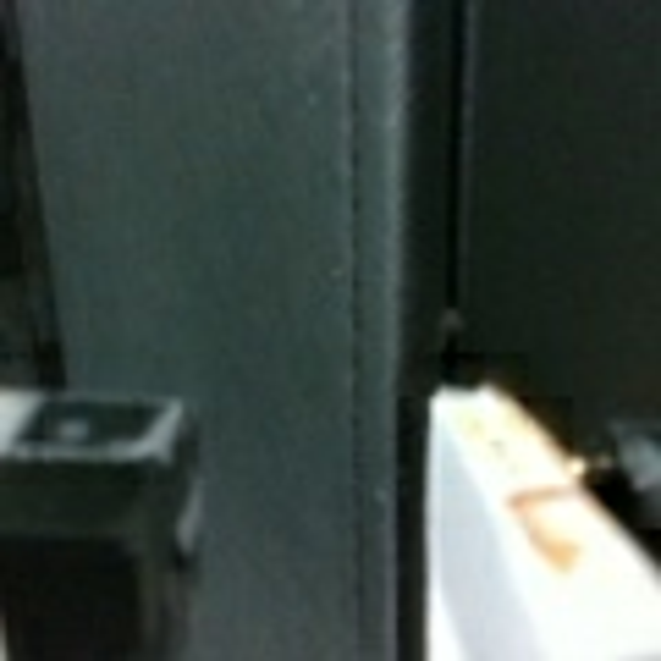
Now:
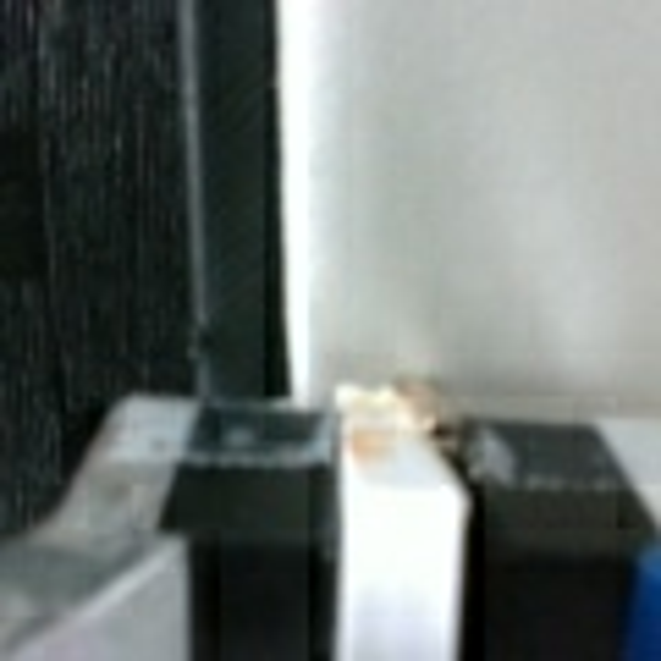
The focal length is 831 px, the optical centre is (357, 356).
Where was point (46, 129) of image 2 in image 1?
out of view
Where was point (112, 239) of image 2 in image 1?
out of view
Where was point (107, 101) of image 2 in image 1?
out of view
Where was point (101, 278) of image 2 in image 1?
out of view
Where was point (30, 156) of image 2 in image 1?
out of view
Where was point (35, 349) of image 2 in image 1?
out of view
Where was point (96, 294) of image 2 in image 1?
out of view
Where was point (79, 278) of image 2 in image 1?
out of view
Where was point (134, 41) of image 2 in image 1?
out of view
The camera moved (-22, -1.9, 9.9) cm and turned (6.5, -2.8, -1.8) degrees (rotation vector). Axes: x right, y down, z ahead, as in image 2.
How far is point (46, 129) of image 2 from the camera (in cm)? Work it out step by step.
Same point in image 1: out of view, so can't triangulate
Estimated depth ≈ 16.3 cm
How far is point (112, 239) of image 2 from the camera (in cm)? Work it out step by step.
Same point in image 1: out of view, so can't triangulate
Estimated depth ≈ 17.2 cm
